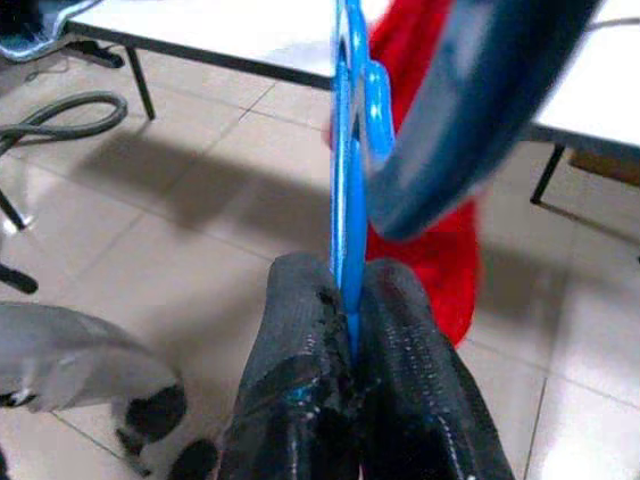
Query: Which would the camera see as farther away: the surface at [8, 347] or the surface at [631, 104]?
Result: The surface at [8, 347] is the farther one.
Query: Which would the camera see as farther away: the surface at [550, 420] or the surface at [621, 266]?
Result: The surface at [621, 266] is the farther one.
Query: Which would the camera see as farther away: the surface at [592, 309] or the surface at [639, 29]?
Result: The surface at [592, 309] is the farther one.
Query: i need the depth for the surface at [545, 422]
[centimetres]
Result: I'd estimate 87.4 cm.
